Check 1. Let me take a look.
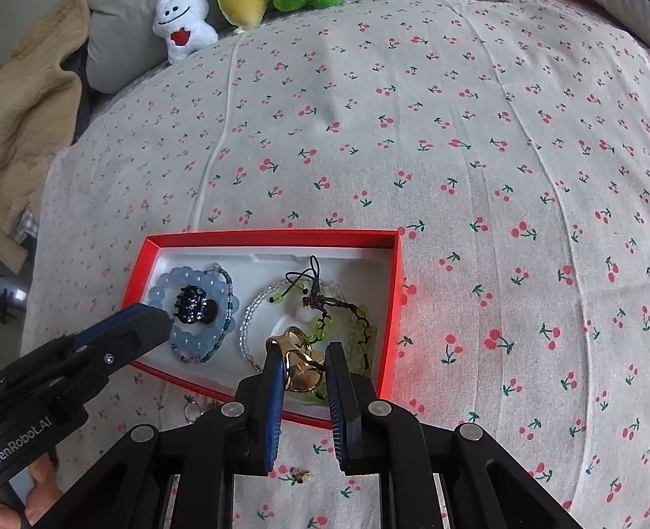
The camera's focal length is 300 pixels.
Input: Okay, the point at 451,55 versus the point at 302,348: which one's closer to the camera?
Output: The point at 302,348.
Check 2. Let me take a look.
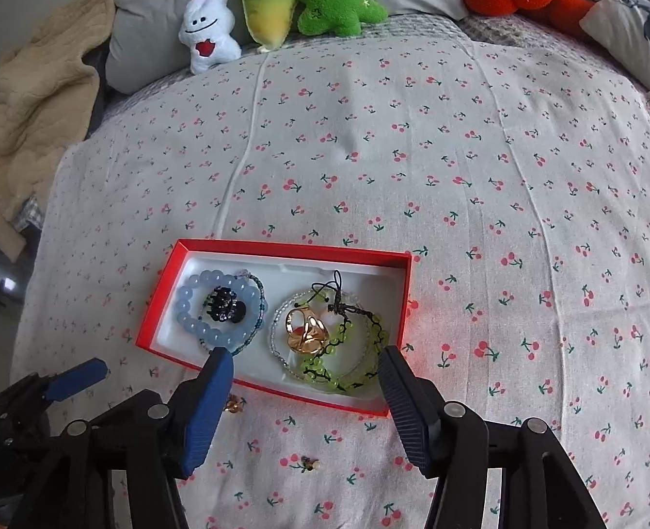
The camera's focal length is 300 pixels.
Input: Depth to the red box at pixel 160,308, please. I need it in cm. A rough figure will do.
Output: 20 cm.
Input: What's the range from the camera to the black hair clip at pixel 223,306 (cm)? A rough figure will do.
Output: 19 cm.
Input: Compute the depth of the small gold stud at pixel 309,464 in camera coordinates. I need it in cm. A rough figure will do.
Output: 17 cm.
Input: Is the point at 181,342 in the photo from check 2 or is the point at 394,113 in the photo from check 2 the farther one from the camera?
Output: The point at 394,113 in the photo from check 2.
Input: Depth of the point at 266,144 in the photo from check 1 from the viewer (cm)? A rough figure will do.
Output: 25 cm.
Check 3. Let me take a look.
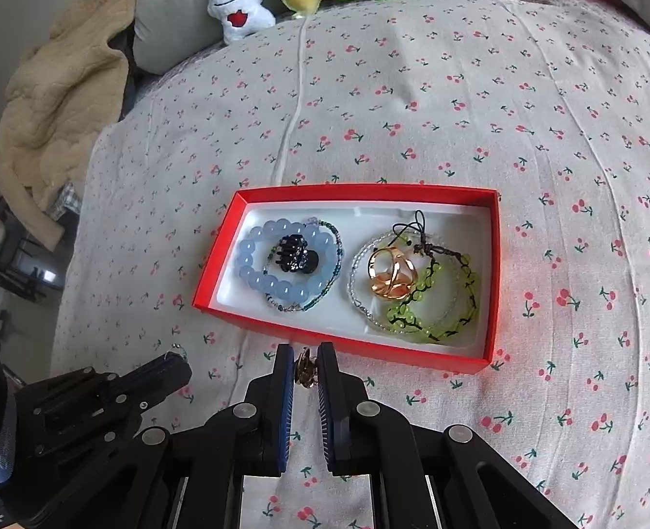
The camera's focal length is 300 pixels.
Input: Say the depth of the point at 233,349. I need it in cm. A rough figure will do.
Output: 22 cm.
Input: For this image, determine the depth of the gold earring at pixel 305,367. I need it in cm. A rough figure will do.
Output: 12 cm.
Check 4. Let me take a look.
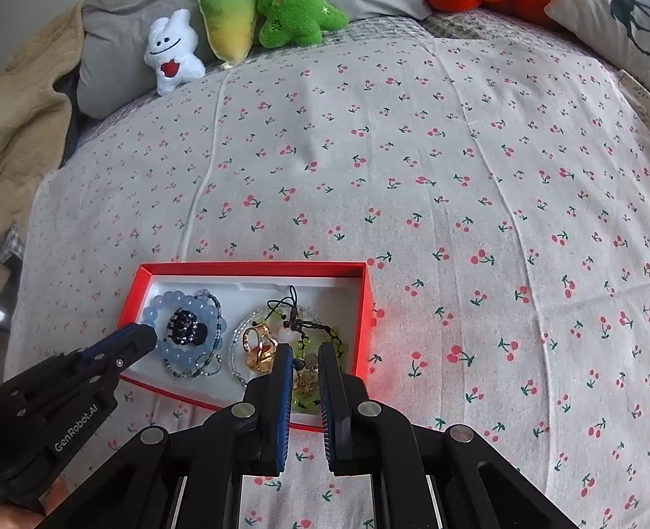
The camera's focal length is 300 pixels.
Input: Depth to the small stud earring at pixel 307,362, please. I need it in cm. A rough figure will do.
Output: 16 cm.
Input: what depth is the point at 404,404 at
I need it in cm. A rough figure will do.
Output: 17 cm.
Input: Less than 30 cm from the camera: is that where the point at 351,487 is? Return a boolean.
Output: True
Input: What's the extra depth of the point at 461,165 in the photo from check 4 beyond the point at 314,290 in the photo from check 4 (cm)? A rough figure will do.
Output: 7 cm.
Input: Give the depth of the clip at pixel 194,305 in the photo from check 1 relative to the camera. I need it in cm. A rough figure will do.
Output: 16 cm.
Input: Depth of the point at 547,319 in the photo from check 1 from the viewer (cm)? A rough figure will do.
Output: 14 cm.
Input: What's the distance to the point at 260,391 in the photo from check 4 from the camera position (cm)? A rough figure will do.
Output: 8 cm.
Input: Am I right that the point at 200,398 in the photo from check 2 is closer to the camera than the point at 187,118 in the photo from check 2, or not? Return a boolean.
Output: True
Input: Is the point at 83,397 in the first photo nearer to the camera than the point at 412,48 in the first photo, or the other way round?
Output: The point at 83,397 in the first photo.
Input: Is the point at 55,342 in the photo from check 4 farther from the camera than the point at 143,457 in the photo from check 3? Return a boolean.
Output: True
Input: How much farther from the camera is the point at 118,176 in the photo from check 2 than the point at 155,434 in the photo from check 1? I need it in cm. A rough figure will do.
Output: 33 cm.
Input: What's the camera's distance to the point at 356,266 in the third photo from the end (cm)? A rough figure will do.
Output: 19 cm.
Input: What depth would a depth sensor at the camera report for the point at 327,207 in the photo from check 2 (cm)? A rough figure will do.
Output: 25 cm.
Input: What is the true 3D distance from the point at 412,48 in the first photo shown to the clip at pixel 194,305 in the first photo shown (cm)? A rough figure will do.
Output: 31 cm.
